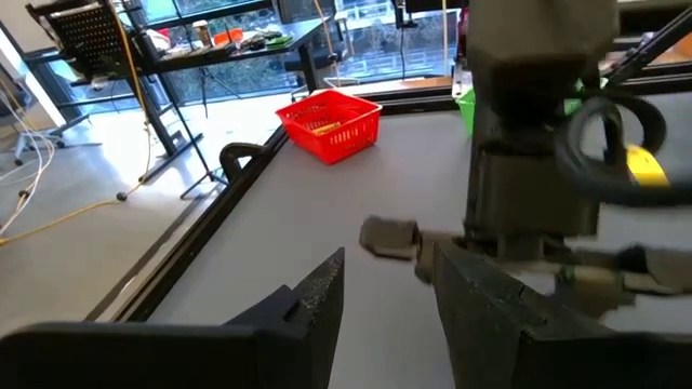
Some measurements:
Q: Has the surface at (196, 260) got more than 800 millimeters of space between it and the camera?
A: no
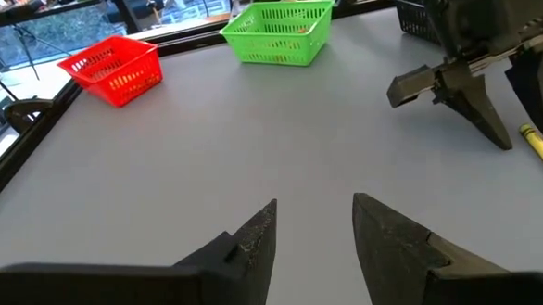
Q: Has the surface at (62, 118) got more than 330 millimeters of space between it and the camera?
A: yes
